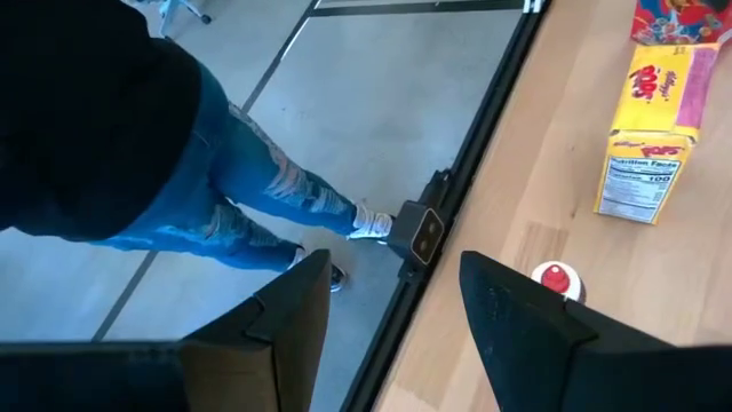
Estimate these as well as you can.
The red carton at (671, 22) sits toward which compass direction, east or west, if this photo was taken with the camera level and looking north?
1: west
2: east
Answer: 2: east
If you ran np.flipud on the photo, which side would the orange carton at (654, 133) appear on, right or left?
1: right
2: left
Answer: 1: right
